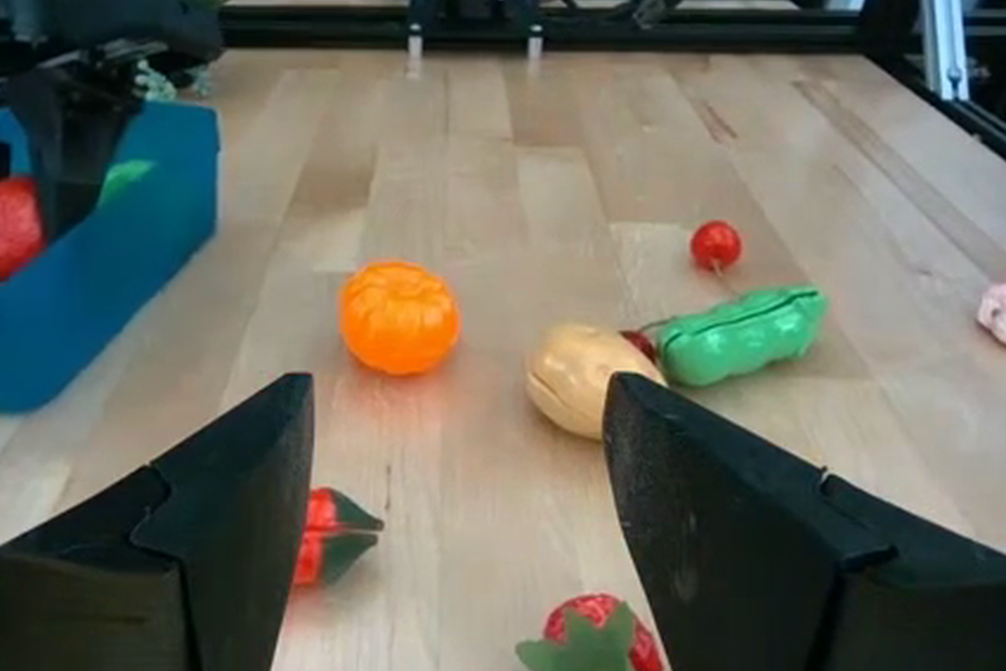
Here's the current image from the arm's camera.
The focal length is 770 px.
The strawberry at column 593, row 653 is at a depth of 20 cm.
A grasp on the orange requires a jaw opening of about 5 cm.
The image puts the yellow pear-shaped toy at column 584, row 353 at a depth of 29 cm.
